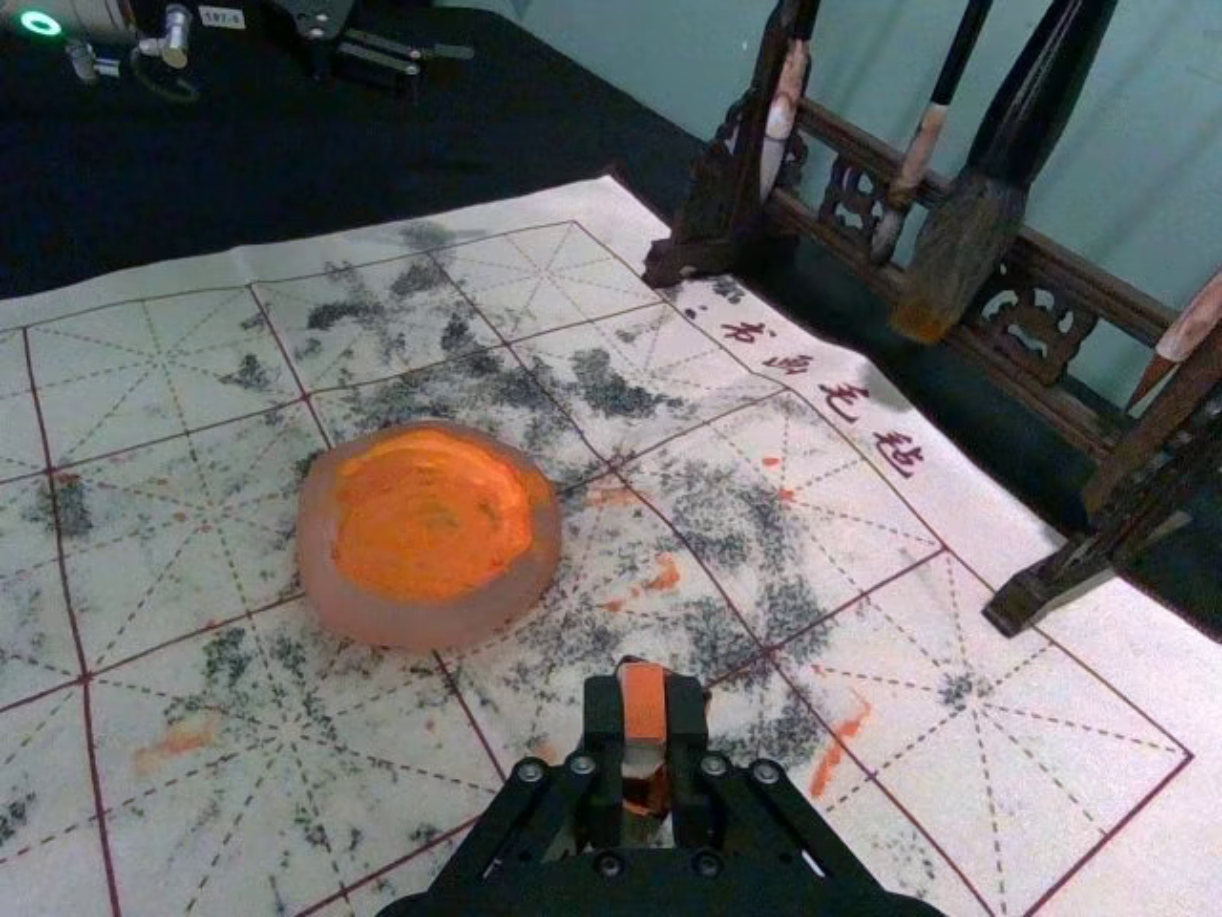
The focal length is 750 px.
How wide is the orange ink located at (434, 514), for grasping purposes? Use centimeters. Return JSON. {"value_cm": 7}
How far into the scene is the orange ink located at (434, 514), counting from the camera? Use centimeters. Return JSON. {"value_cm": 27}
